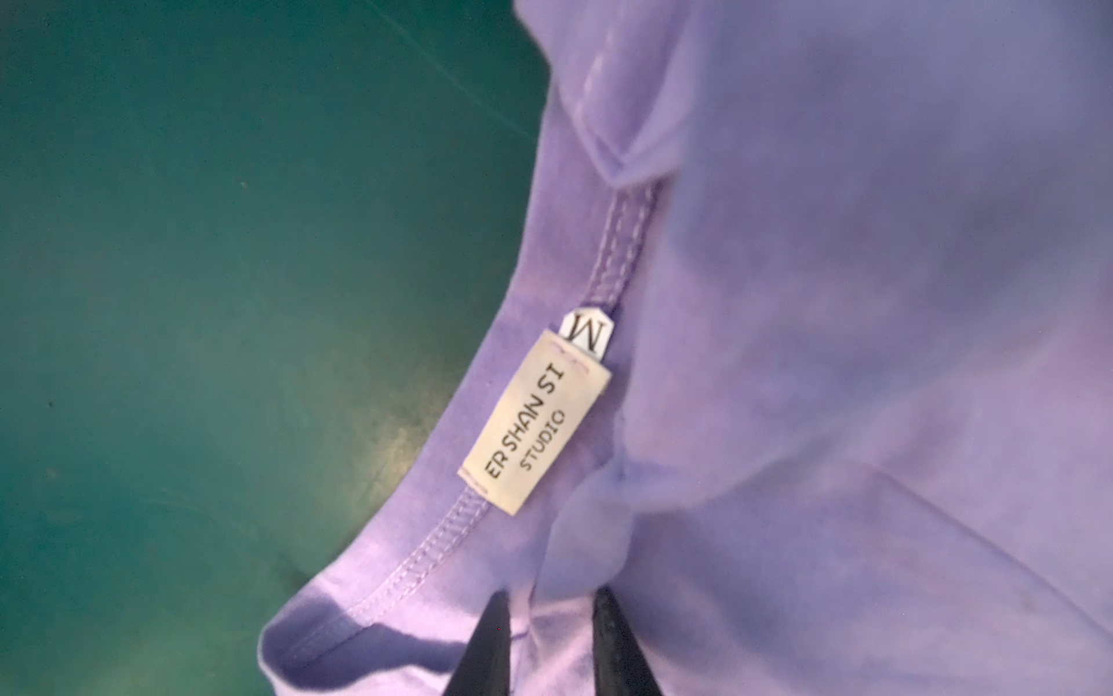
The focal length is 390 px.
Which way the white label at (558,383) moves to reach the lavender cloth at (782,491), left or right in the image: right.
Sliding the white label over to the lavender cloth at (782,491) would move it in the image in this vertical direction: down.
